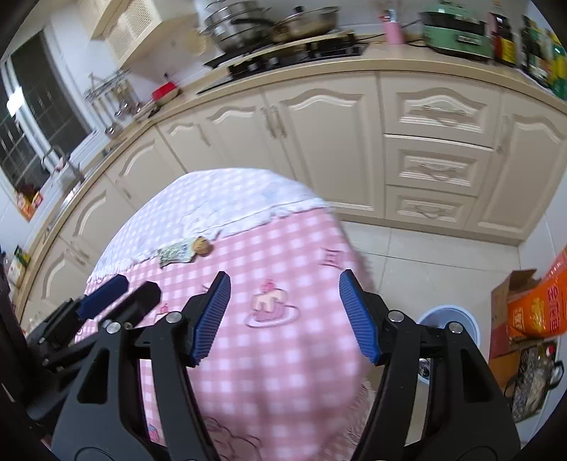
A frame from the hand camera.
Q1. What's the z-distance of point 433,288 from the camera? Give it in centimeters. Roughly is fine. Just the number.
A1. 75

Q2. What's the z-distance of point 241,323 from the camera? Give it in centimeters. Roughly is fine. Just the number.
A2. 20

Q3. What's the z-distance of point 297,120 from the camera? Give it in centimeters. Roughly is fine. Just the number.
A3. 75

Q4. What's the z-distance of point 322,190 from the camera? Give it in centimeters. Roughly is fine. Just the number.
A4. 100

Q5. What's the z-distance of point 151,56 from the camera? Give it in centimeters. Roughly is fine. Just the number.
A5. 124

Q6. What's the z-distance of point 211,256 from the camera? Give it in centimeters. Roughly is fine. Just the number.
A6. 28

